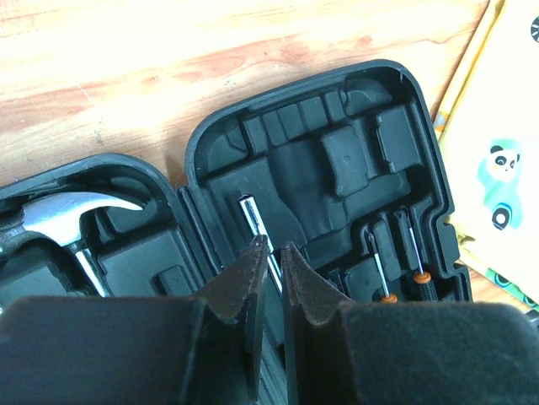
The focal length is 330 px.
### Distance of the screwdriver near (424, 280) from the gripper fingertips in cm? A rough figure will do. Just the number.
13

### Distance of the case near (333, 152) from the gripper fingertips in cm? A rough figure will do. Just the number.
7

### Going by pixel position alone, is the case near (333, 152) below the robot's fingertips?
no

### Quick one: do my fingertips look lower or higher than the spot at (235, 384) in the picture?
higher

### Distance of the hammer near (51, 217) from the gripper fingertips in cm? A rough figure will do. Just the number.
10

